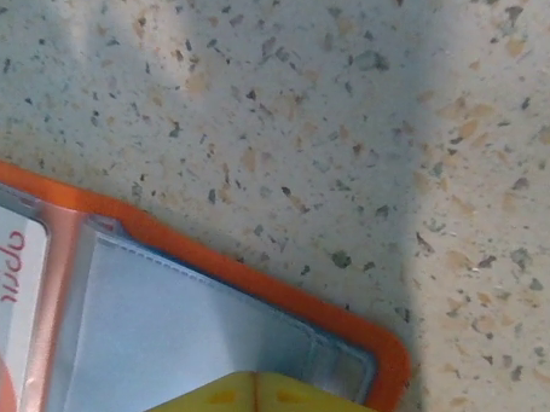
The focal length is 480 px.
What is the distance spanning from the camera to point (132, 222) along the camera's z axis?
10.7cm

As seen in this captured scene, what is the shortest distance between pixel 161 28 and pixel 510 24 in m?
0.07

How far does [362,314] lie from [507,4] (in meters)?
0.06

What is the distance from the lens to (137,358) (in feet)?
0.34

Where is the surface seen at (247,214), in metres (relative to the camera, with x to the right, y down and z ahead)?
(-0.006, 0.002, 0.099)

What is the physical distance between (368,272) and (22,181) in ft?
0.27

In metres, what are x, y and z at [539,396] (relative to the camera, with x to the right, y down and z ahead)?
(0.044, 0.032, 0.080)

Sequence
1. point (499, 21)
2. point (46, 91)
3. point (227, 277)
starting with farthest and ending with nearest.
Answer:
point (46, 91) > point (227, 277) > point (499, 21)

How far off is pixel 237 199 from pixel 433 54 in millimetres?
46

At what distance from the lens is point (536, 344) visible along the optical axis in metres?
0.08

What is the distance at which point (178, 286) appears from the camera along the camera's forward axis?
0.324 ft

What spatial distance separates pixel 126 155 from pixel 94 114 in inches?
0.55

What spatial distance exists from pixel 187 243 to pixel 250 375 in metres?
0.03

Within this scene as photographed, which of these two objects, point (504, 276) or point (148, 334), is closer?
point (504, 276)

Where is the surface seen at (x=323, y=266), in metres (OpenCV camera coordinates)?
(0.009, 0.012, 0.093)

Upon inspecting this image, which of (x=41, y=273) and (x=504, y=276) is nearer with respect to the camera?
(x=504, y=276)

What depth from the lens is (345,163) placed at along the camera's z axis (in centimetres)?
9.0

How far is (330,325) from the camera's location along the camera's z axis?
0.09 metres

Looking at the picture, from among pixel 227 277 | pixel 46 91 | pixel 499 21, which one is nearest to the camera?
pixel 499 21

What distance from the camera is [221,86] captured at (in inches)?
3.89

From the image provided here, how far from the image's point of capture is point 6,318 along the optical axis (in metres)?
0.11

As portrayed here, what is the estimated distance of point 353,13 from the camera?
0.284 ft

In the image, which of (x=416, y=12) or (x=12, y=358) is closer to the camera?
(x=416, y=12)
